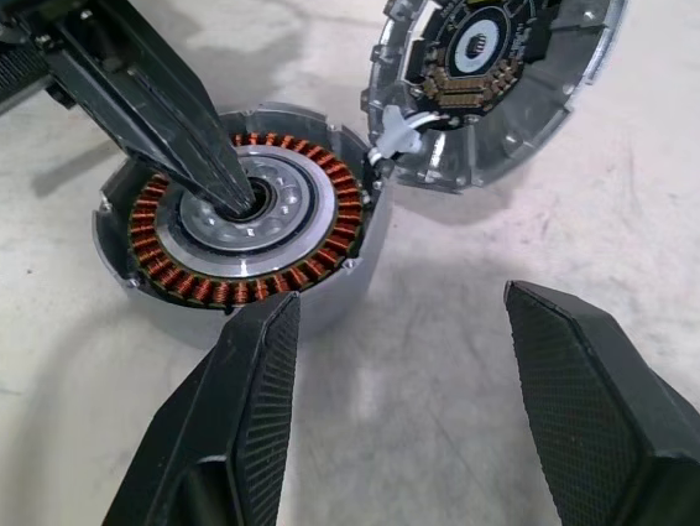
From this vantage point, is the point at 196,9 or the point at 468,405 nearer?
the point at 468,405

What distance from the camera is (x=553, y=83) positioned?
0.385 ft

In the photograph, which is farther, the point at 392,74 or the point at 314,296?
the point at 392,74

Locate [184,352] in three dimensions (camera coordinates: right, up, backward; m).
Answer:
(-0.054, -0.029, -0.161)

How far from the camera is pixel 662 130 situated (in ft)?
0.73

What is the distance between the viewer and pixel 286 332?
0.300 feet

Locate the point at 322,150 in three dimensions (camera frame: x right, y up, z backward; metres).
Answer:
(-0.010, 0.042, -0.185)

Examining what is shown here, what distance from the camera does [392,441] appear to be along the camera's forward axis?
14.3 centimetres

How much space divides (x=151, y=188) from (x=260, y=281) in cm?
5.7

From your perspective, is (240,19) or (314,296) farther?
(240,19)

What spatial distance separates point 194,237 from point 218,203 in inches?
0.51

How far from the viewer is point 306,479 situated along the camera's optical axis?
13.7 cm

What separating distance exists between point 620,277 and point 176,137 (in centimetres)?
15.9

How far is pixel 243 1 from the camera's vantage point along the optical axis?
0.29m

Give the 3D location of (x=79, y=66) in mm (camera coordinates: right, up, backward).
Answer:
(-78, 57, -142)

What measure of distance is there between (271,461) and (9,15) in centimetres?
13.1

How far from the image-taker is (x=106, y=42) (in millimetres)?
143

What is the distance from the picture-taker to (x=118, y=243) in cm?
15.8

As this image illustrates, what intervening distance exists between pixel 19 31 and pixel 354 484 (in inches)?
6.52

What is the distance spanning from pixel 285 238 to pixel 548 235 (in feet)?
0.33

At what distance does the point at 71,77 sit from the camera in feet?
0.47

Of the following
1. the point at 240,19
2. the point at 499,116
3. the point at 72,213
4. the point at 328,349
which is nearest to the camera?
the point at 499,116

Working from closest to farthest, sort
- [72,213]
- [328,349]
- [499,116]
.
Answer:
[499,116] → [328,349] → [72,213]
